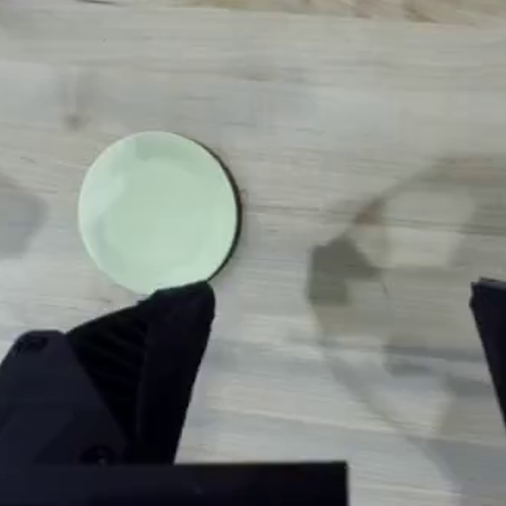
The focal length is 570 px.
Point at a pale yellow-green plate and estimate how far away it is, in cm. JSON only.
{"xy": [161, 218], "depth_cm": 40.5}
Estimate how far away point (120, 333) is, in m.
0.156
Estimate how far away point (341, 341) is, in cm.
39.9
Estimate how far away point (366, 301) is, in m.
0.395
